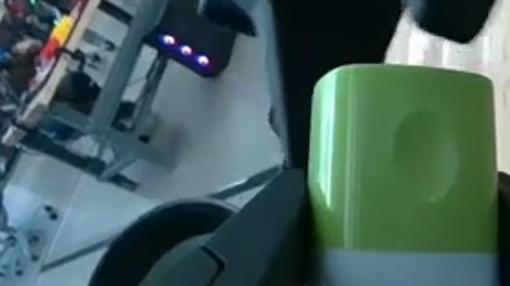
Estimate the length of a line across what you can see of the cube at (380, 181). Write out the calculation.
Actual size ≈ 3.0 cm
Edges: (308, 181), (498, 181)
Size in the image = 498 - 308 = 190 px
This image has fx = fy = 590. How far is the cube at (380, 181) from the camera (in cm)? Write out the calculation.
Depth = focal length × actual size / size in the image = 590 × 3.0 / 190 = 9.3 cm
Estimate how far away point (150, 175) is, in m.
3.82
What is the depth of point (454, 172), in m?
0.09
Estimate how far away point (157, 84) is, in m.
3.71
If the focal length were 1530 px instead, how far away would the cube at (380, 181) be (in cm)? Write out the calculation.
Depth = focal length × actual size / size in the image = 1530 × 3.0 / 190 = 24.2 cm
